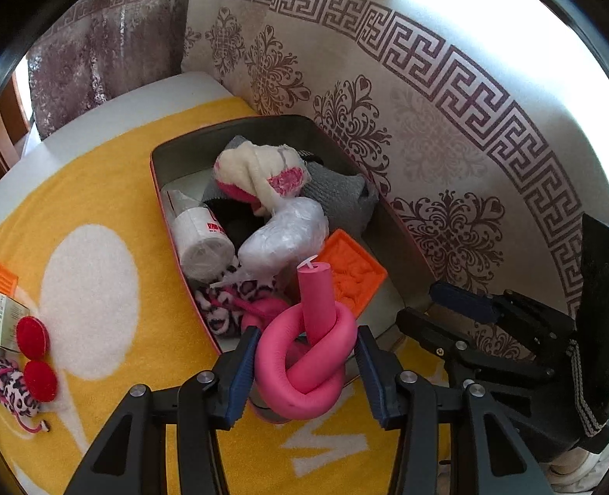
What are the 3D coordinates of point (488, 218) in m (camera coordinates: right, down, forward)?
(0.161, -0.030, 0.162)

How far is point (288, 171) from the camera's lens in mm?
161

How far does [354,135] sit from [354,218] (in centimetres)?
8.6

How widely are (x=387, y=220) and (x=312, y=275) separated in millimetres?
141

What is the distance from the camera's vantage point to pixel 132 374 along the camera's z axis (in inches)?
5.28

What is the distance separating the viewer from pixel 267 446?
0.451 ft

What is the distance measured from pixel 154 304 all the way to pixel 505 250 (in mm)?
312

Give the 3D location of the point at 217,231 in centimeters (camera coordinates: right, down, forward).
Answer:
(-5.5, -1.1, 14.3)

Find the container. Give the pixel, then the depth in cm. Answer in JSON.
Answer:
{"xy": [180, 140], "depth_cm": 18.7}

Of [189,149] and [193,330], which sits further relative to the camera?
[189,149]

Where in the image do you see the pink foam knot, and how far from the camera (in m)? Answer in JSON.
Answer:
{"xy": [304, 357], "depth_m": 0.098}

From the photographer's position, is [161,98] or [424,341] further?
[161,98]

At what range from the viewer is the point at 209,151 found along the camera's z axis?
222 millimetres

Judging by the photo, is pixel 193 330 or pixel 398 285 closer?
pixel 193 330

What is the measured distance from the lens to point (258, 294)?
0.499 feet

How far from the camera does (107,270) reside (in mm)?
165

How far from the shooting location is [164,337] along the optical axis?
0.518 feet

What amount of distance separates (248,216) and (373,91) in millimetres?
146

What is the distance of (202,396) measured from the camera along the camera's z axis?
2.43 inches
